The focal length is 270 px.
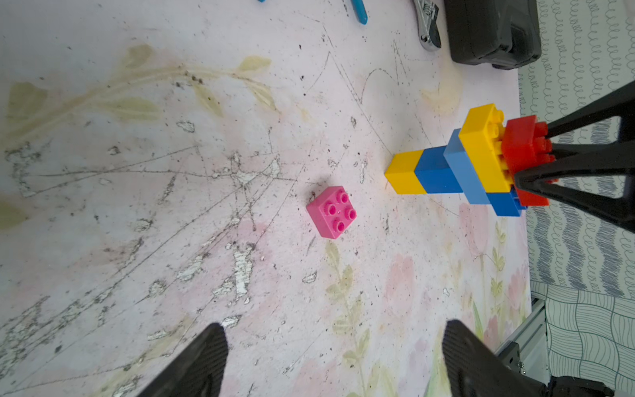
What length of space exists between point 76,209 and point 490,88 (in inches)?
23.04

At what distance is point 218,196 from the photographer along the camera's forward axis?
0.19m

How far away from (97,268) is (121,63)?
4.29 inches

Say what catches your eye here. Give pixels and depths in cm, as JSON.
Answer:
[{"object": "pink brick", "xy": [332, 212], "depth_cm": 22.4}, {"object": "mat", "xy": [123, 242], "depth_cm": 16.2}, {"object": "toy blocks", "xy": [454, 168], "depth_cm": 22.9}]

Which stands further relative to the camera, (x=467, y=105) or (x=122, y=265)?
(x=467, y=105)

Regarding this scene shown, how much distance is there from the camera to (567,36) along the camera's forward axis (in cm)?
54.9

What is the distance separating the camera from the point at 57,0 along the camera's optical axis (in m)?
0.14

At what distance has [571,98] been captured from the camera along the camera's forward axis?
55.4cm

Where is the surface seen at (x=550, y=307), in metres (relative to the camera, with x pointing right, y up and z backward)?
(0.565, -0.246, -0.621)

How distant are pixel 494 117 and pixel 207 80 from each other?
213mm

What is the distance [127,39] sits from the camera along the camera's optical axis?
0.16 m

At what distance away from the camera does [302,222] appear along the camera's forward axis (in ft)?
0.76

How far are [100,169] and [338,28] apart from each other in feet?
0.73

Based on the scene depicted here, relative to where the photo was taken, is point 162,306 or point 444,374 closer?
point 162,306

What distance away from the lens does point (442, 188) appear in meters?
0.26

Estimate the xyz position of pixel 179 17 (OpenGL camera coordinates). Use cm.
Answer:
(-9.0, 11.2, -17.8)

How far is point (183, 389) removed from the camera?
0.07 meters

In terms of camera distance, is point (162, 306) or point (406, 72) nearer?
point (162, 306)
